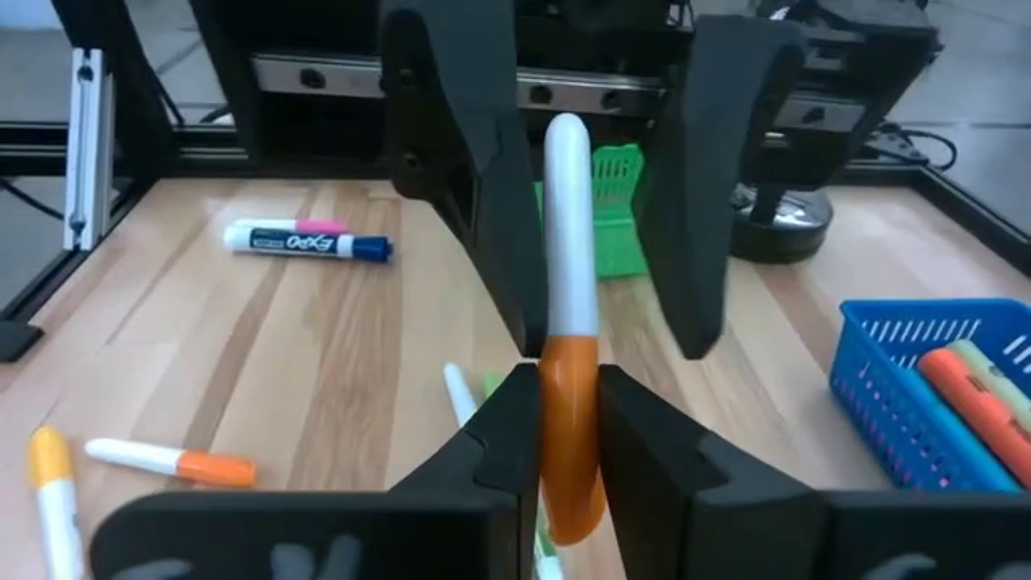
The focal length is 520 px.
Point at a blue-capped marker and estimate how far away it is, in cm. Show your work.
Pixel: (245, 239)
Edge pixels: (224, 237), (392, 250)
Span in the image = sqrt((392 - 224)^2 + (250 - 237)^2) = 169 px
True span: about 12.3 cm
Distance = focal length * true span / span in the image = 520 * 12.3 / 169 = 37.8 cm
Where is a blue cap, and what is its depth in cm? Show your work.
Pixel: (371, 247)
Edge pixels: (351, 249), (392, 249)
Span in the image = 392 - 351 = 41 px
True span: about 2.9 cm
Distance = focal length * true span / span in the image = 520 * 2.9 / 41 = 36.8 cm
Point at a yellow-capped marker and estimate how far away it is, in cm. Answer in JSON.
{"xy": [49, 443], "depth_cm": 24.6}
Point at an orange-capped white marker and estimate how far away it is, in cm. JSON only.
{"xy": [216, 469], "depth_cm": 24.3}
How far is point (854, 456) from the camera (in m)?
0.279
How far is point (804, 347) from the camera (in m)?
0.342
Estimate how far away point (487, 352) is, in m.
0.323
